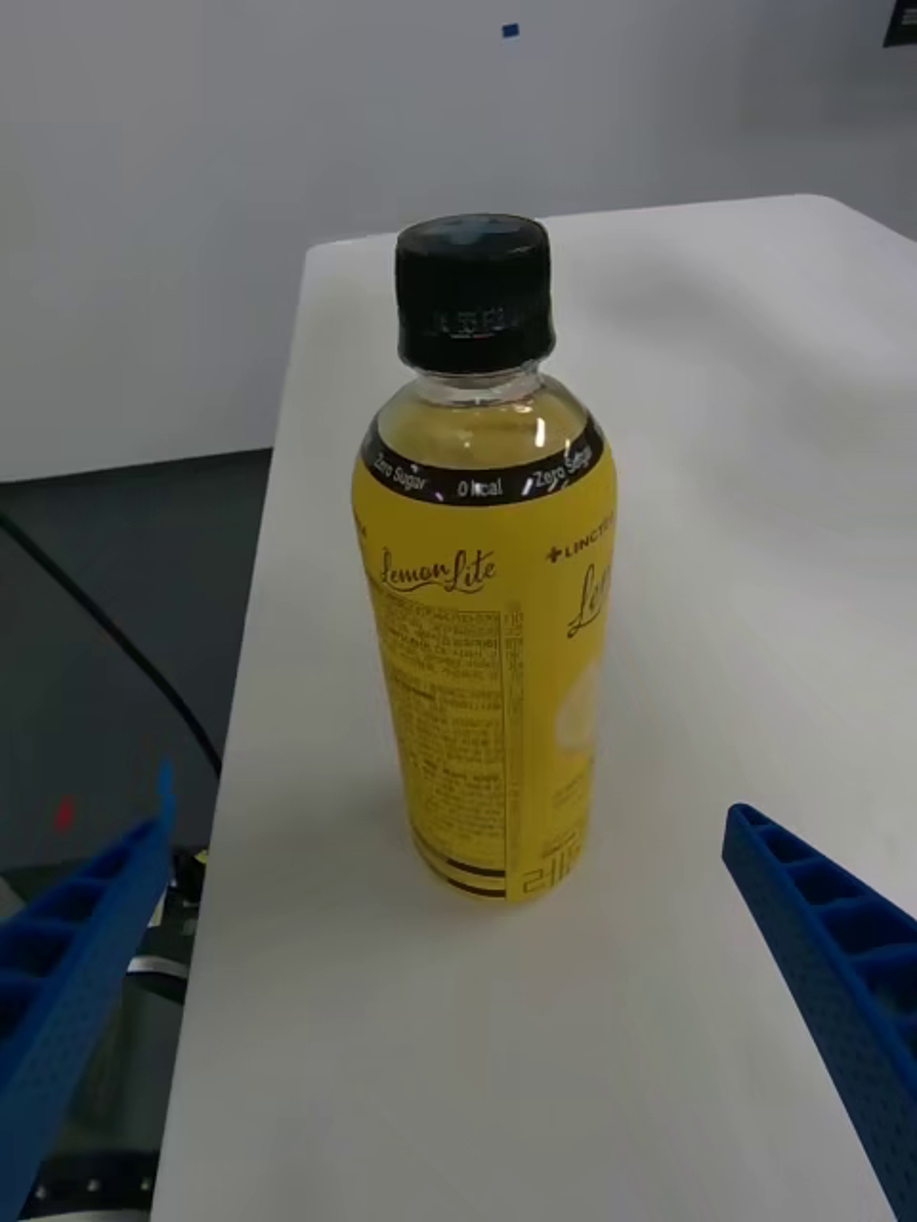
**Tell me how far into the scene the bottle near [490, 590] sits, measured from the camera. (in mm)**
160 mm

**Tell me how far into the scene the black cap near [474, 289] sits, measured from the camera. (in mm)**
135 mm

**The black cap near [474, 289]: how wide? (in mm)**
30 mm

